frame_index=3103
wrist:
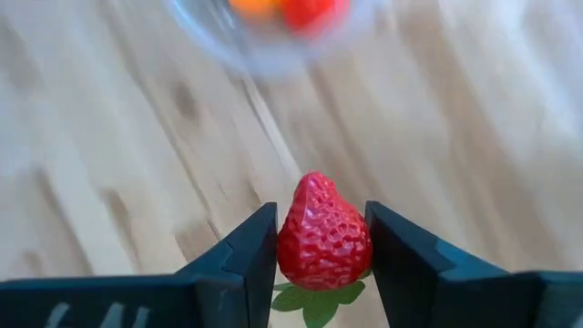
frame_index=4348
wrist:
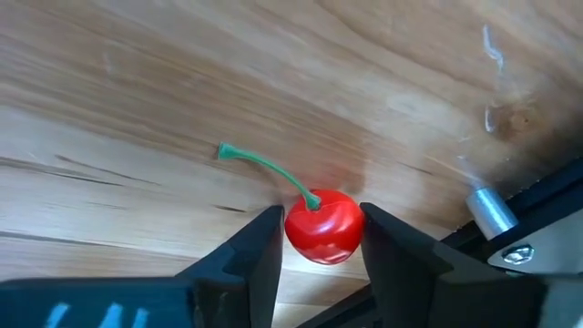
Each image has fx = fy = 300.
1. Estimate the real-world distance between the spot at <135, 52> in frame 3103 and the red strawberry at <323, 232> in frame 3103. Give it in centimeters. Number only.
28
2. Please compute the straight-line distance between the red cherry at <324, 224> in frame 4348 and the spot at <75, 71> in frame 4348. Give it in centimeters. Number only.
8
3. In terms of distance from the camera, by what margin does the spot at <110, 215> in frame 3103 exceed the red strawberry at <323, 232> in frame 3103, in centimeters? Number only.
20
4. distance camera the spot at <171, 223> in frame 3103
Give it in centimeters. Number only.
29
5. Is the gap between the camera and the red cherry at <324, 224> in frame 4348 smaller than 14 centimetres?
Yes
